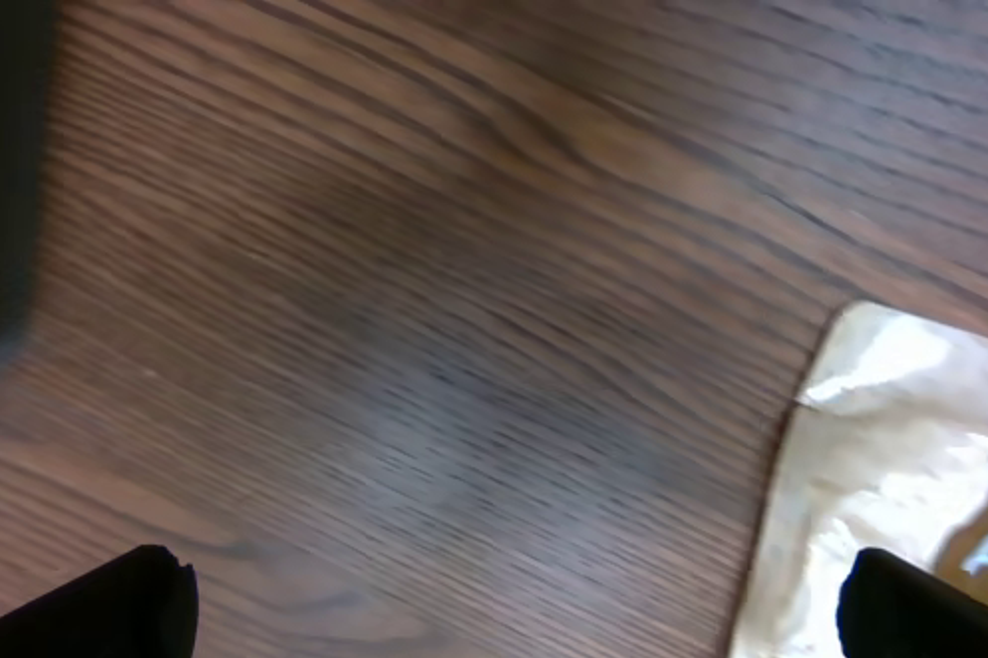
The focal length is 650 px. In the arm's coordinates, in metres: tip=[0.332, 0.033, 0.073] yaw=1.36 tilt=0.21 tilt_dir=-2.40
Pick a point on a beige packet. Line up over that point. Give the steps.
Beige packet: pixel (955, 458)
Spot straight below the gripper: (546, 388)
Gap right in the image ≈ 0.097 m
Gap up in the image ≈ -0.006 m
Image right, in the arm's axes = (cos(yaw), sin(yaw)) = (cos(1.36), sin(1.36)) = (0.209, 0.978)
Image up, in the arm's axes = (-sin(yaw), cos(yaw)) = (-0.978, 0.209)
Move = gap right · image right + gap up · image up = 0.097 · (0.209, 0.978) + (-0.006) · (-0.978, 0.209) = (0.026, 0.094) m
Target = tip + move = (0.332, 0.033) + (0.026, 0.094) = (0.358, 0.127) m
Length of the move = √(0.026² + 0.094²) = 0.098 m
Already lined up (within 0.02 m)? 0.098 ≥ 0.02, so no
